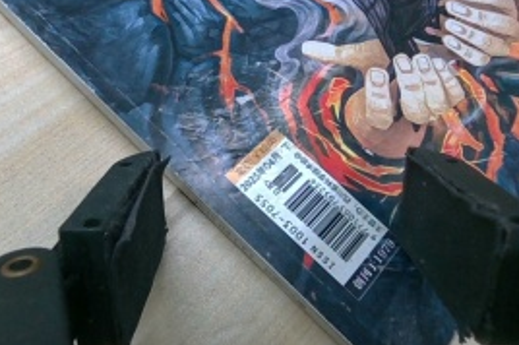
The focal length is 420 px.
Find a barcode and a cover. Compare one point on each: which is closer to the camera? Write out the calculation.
Barcode: at (308, 202), depth ≈ 10.0 cm
Cover: at (291, 45), depth ≈ 12.3 cm
Comparison: 10.0 < 12.3
Closer: barcode
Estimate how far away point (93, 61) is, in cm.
12.0
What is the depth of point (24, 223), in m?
0.108
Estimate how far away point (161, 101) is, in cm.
10.6
